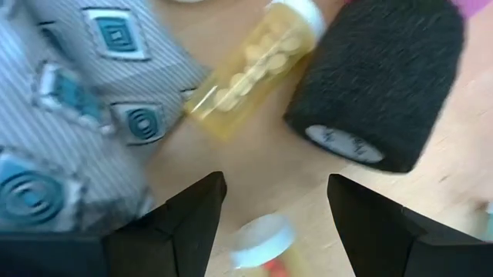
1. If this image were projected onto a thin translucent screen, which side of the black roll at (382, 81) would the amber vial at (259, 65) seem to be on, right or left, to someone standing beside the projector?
left
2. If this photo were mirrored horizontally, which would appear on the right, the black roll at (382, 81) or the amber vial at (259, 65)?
the amber vial
